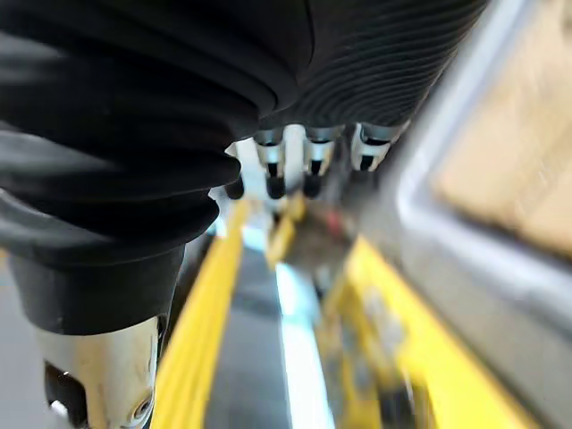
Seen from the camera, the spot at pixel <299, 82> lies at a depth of 69 mm.
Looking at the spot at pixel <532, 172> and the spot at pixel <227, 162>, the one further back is the spot at pixel <532, 172>.
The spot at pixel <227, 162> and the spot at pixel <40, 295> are 49 mm apart.
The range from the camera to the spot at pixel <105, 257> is 53 mm.
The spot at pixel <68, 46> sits 38 mm from the camera.
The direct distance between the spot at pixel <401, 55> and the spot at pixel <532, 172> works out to 224 mm.
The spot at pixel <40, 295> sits 55 mm from the camera.
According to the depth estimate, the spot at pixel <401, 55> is 57 mm from the camera.
